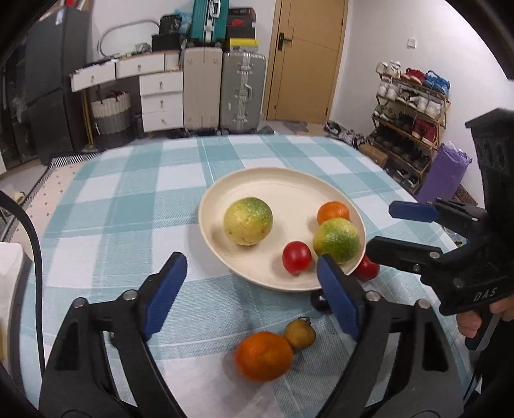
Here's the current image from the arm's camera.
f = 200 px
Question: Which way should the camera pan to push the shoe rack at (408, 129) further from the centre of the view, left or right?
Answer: Left.

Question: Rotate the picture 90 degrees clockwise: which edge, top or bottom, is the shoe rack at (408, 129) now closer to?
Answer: Bottom.

